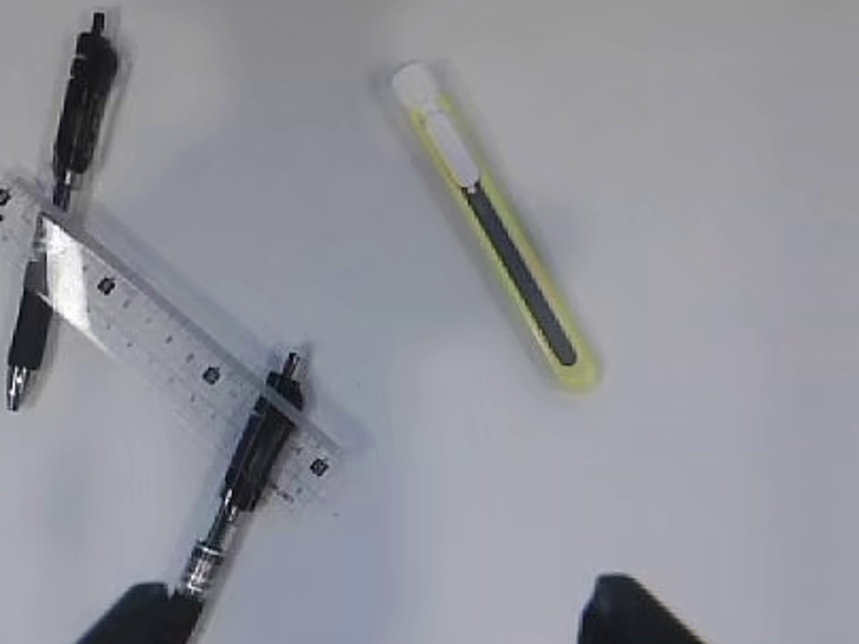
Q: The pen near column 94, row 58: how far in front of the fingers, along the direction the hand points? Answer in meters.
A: 0.293 m forward.
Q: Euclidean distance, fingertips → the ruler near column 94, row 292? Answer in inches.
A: I'd put it at 10.8 in.
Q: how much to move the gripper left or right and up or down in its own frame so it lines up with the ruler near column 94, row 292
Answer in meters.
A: It's 0.093 m left and 0.048 m down.
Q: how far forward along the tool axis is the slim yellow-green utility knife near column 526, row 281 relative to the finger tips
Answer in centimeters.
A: Roughly 24.1 cm ahead of the tips.
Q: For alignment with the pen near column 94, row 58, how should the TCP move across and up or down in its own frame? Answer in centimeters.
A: Shift 9.2 cm left and 2.7 cm up.
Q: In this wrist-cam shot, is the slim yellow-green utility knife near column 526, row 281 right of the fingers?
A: Yep.
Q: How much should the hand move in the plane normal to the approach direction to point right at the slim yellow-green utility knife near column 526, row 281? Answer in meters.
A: It's 0.058 m right and 0.041 m down.
